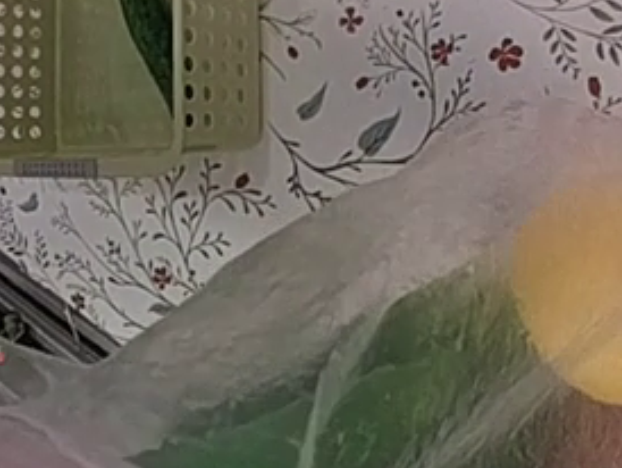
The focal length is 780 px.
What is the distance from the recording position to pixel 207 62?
40.9 centimetres

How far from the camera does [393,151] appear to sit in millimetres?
413

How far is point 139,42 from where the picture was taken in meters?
0.471

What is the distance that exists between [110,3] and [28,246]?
0.686 ft

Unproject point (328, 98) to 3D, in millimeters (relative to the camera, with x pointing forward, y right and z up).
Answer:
(433, 10, 76)

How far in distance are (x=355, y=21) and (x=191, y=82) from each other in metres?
0.098

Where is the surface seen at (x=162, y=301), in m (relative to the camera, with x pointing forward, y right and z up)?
(0.517, -0.100, -0.046)

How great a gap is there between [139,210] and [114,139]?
5.3cm

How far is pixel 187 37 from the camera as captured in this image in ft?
1.286

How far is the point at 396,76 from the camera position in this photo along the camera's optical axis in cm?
40.8

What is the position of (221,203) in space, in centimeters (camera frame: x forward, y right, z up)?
(48.1, -5.6, 1.9)

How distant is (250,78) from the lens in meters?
0.443

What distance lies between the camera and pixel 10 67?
0.518m

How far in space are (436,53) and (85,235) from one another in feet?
0.975

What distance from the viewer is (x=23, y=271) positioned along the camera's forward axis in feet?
1.970

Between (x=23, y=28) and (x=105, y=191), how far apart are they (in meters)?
0.136

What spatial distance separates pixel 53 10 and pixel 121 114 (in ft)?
0.357

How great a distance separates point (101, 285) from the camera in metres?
0.549
